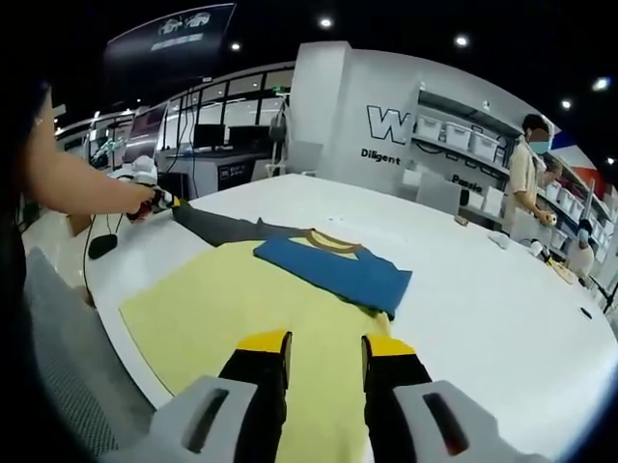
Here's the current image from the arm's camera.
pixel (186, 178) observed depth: 2.0m.
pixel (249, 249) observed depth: 0.4m.
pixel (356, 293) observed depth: 0.3m.
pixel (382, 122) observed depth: 2.2m.
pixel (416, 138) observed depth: 1.7m.
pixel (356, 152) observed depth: 2.5m.
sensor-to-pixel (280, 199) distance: 0.7m.
